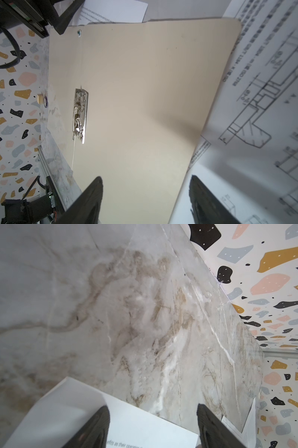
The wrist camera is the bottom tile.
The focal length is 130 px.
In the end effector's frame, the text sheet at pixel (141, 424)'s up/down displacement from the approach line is 3.2 cm down.
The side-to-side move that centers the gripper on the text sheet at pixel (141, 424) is 1.0 cm to the left.
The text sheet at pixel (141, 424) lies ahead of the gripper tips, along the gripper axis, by 1.3 cm.
